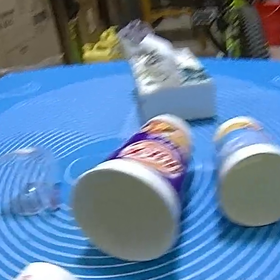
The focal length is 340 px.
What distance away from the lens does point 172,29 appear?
2.45 metres

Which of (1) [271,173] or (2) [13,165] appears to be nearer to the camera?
(1) [271,173]

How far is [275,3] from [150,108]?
1.86 meters

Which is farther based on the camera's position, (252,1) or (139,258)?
(252,1)

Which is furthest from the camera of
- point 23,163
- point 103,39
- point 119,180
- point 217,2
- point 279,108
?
point 103,39

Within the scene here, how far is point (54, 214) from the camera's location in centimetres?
30.5

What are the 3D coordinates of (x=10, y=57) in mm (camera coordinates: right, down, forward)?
(-434, -299, 1112)

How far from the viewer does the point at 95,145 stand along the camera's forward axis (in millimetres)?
399

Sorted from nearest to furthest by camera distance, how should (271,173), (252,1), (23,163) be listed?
(271,173)
(23,163)
(252,1)

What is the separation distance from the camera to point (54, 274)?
0.612 ft

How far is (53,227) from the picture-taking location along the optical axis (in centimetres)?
29.0

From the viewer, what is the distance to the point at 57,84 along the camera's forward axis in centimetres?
58.9

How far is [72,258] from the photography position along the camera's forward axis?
0.26 metres

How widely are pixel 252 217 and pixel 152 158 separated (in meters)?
0.09

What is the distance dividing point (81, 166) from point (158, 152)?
5.28 inches

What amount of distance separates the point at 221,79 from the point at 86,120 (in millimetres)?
220

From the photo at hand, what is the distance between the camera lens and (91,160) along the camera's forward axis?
372 millimetres

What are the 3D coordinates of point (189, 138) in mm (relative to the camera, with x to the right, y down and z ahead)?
(45, -3, 316)

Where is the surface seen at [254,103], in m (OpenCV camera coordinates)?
(0.152, -0.053, 0.445)

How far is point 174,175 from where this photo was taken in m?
0.25

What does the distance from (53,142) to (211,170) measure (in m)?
0.20

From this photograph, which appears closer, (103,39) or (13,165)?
(13,165)

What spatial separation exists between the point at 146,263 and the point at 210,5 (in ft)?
5.25
